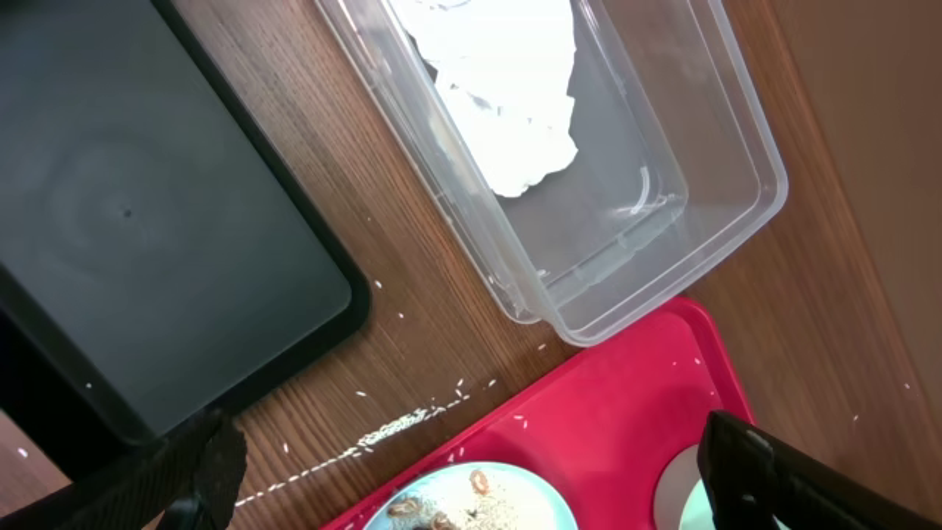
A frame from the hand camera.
**The bare red tray @ column 596, row 427 is how far from the camera (m)? Round it. Number only.**
0.39

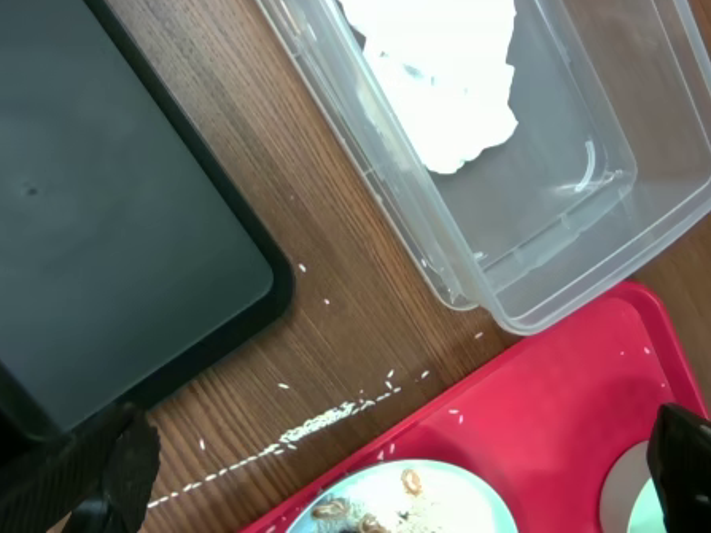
**The bare red tray @ column 535, row 424 is how far from the camera (m)? Round it. Number only.**
0.39

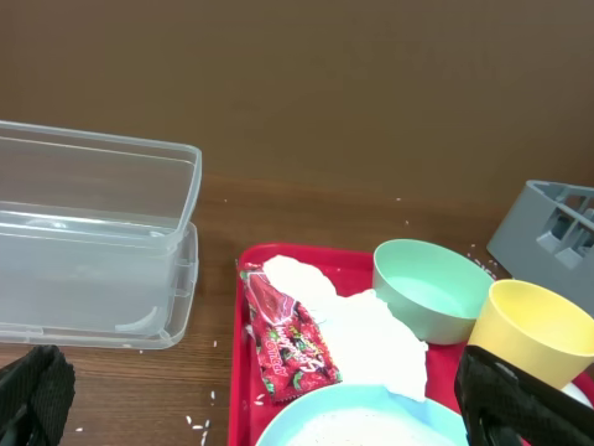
**The yellow cup @ column 517, row 333 is how far from the camera (m)? Round it. Number only.**
0.26

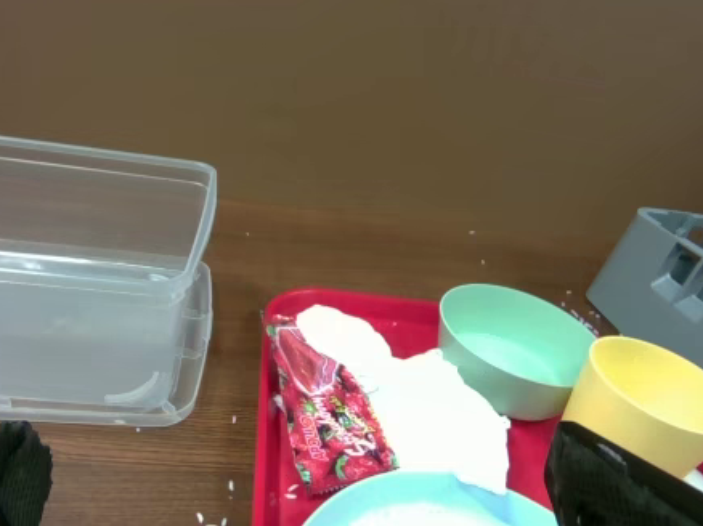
**The yellow cup @ column 644, row 422 is how far from the camera (m)? Round it. Number only.**
0.26

